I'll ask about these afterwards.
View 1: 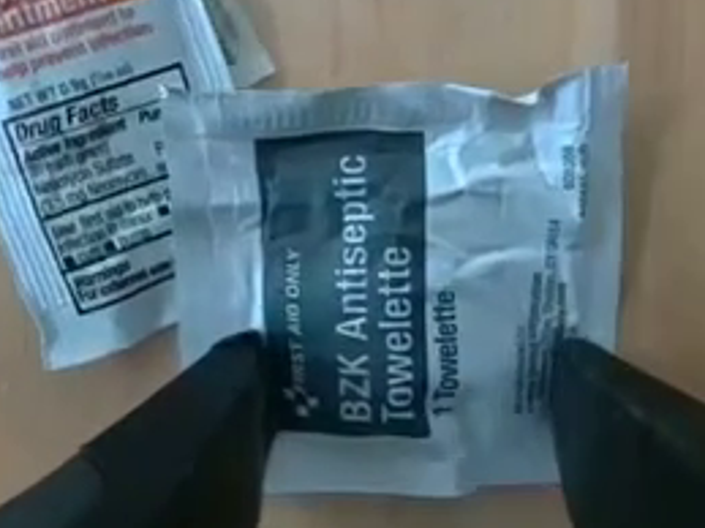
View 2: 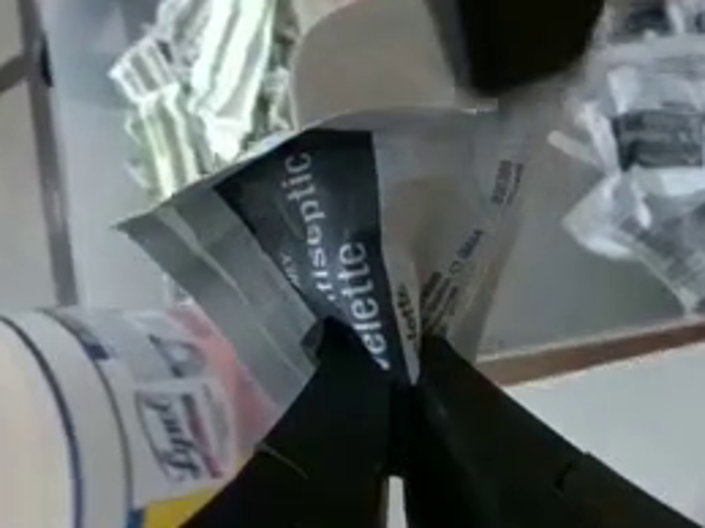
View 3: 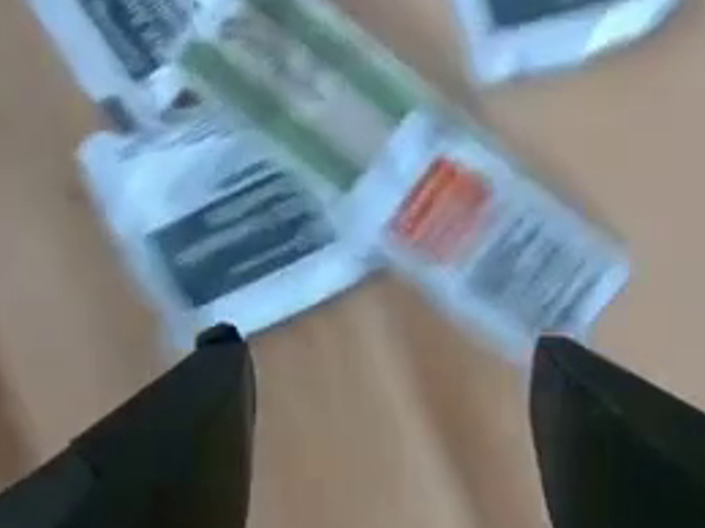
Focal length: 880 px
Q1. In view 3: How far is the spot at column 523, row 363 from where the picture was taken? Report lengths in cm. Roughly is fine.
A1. 20

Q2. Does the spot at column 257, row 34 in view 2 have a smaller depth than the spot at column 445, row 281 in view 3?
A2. no

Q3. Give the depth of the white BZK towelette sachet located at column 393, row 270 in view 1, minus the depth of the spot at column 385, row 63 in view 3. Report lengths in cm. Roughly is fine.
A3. -9

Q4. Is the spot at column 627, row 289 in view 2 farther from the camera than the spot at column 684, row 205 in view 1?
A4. yes

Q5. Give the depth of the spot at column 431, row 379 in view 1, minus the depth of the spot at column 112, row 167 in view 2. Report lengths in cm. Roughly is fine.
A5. -33

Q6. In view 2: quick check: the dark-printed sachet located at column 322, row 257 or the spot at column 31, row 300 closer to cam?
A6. dark-printed sachet located at column 322, row 257

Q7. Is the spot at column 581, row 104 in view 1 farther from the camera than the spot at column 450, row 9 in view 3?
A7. no

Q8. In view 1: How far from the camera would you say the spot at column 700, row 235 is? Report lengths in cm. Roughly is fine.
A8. 11

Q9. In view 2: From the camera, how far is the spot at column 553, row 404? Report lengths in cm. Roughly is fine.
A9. 35

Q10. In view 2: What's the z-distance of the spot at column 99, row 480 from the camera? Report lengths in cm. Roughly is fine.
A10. 26

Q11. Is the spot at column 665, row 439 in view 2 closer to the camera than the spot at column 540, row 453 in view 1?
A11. no

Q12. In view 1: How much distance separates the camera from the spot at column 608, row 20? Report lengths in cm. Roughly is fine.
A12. 11

